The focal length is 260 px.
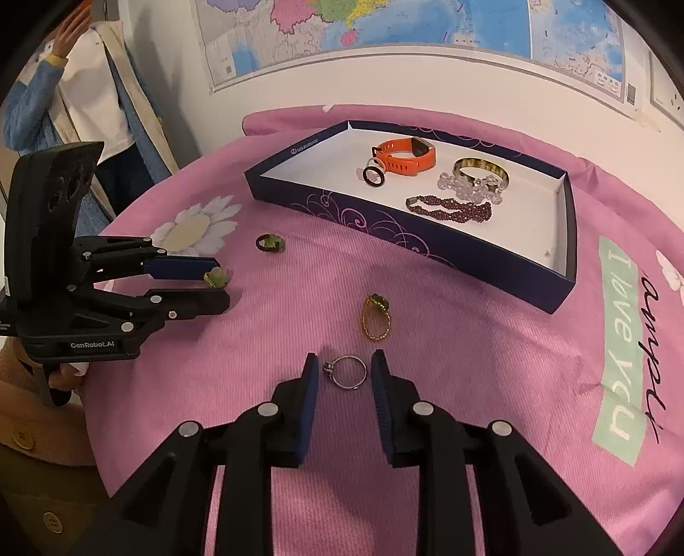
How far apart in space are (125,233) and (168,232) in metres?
0.13

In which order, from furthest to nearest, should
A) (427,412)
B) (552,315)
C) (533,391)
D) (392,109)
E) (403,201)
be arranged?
(392,109) → (403,201) → (552,315) → (533,391) → (427,412)

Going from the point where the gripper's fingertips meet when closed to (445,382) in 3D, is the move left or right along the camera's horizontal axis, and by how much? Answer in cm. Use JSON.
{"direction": "right", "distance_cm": 4.8}

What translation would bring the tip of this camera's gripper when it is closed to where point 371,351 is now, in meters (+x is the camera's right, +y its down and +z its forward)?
(0.013, -0.008, 0.004)

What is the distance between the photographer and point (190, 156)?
0.88 meters

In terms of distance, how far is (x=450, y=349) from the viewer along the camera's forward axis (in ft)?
0.42

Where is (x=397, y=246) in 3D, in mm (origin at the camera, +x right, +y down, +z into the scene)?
(38, -35, 180)

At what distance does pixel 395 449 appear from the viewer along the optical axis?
0.06m

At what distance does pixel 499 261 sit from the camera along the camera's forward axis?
0.431 feet

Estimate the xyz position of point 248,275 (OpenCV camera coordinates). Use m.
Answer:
(-0.070, -0.015, 0.183)

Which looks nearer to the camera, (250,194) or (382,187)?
(382,187)

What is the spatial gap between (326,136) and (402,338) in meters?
0.29

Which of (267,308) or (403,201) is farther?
(403,201)

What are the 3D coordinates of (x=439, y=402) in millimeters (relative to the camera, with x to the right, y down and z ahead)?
(45, 50, 111)

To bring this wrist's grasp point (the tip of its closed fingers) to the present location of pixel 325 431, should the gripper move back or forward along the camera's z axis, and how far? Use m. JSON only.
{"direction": "back", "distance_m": 0.019}

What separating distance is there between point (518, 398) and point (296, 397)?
10.6cm

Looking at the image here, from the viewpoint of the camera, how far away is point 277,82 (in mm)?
407

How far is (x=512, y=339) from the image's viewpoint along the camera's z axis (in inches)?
4.84

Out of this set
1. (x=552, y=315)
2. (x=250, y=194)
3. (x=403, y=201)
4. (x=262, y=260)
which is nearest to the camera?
(x=552, y=315)

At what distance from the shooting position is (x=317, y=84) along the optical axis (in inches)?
14.57

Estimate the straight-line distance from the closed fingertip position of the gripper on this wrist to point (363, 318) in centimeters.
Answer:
3.0

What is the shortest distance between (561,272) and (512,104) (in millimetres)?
260

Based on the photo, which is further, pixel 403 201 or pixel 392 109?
pixel 392 109

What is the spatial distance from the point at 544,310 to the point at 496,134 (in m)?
0.26

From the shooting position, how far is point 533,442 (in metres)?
0.09

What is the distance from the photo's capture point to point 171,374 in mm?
136

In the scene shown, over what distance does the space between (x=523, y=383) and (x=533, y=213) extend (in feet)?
0.54
